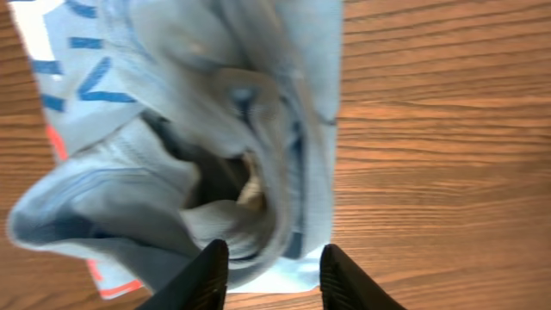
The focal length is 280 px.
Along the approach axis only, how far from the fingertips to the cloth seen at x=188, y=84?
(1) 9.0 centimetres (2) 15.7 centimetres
(1) 9.0 centimetres
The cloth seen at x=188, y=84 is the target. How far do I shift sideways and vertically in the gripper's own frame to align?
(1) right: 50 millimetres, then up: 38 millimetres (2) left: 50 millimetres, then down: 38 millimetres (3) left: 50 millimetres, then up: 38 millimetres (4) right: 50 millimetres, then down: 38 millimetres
(3) left: 50 millimetres, then up: 38 millimetres
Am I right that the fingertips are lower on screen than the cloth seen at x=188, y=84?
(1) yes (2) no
(1) yes
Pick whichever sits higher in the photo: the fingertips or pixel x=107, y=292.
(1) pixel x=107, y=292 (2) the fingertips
(2) the fingertips
